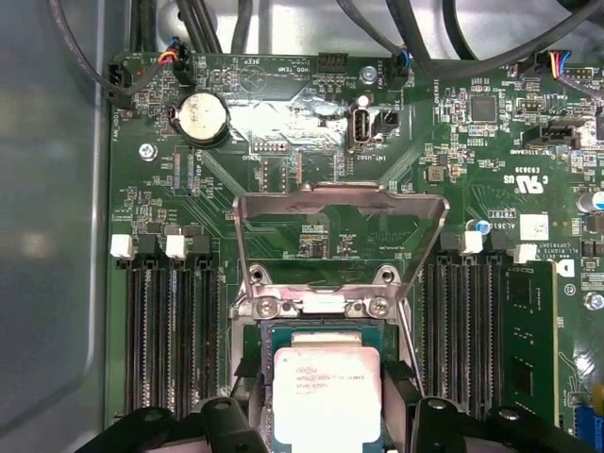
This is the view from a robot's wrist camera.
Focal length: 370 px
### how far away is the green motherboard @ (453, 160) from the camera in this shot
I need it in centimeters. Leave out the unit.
16.6

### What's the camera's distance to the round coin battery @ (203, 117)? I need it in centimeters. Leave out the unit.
15.6

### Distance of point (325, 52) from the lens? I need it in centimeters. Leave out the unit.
16.1

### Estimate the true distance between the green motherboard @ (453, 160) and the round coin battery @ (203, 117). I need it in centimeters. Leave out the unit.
11.0

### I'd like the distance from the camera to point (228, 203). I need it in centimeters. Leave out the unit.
16.1

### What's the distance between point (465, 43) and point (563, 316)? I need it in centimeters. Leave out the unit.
13.1

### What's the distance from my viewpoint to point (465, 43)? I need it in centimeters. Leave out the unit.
17.0

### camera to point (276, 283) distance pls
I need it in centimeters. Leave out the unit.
16.0

